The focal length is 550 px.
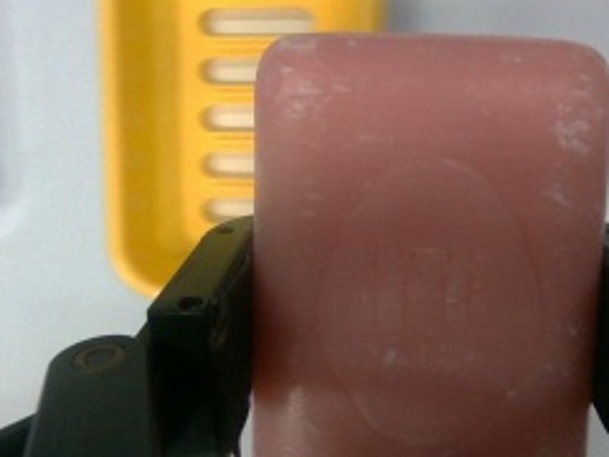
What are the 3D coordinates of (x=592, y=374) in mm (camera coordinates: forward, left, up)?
(73, -40, -20)

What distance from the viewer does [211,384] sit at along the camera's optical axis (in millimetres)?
69

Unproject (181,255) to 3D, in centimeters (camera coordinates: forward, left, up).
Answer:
(21.3, 4.5, -1.0)

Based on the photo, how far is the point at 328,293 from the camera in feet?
0.24

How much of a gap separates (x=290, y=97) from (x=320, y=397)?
39 millimetres

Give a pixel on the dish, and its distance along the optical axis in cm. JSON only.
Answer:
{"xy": [239, 92], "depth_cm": 20.9}

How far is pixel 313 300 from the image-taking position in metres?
0.07

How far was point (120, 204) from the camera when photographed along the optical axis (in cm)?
19.8

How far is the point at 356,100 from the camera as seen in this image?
0.07 meters

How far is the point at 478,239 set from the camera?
0.07m

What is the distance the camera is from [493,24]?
0.651ft

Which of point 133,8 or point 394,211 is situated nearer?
point 394,211

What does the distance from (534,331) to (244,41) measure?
168 millimetres

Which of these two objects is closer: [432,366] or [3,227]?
[432,366]

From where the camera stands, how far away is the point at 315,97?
7.0 centimetres

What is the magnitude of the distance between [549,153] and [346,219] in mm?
27

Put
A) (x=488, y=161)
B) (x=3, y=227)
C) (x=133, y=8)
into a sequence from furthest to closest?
(x=3, y=227) → (x=133, y=8) → (x=488, y=161)

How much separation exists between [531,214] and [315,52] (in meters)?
0.03
